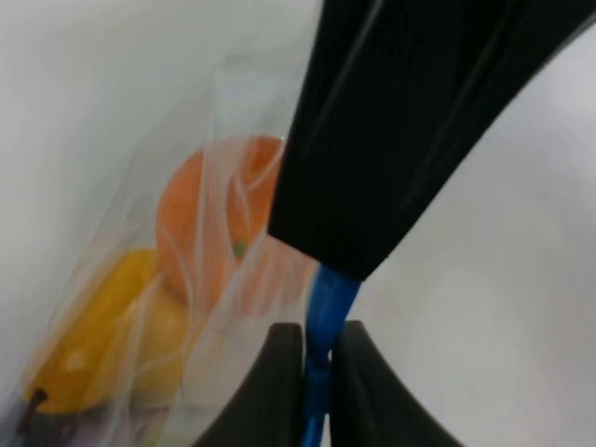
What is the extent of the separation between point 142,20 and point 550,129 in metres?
0.221

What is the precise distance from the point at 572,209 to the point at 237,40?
0.181m

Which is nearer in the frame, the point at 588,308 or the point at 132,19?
the point at 588,308

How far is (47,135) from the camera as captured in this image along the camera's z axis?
316 millimetres

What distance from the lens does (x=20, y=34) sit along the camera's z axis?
34.5 centimetres

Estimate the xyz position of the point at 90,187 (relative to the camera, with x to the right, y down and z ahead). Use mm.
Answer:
(-108, -17, 297)

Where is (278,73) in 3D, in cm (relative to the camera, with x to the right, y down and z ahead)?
(-0.9, -7.4, 28.5)

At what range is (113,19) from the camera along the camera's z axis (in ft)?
1.064

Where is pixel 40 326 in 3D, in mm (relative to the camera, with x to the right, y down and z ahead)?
(-126, 52, 281)

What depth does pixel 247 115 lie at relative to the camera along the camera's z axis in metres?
0.283

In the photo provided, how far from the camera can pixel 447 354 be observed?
0.251m

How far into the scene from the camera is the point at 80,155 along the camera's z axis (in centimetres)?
30.5

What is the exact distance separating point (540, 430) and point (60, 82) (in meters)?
0.300

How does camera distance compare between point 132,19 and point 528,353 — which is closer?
point 528,353

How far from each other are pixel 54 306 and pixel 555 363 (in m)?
0.233

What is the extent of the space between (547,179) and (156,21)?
218 mm

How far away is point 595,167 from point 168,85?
212mm

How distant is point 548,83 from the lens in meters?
0.273

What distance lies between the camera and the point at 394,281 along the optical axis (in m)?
0.264

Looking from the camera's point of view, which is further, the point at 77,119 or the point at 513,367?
the point at 77,119

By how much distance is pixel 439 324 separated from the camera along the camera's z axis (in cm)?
25.5
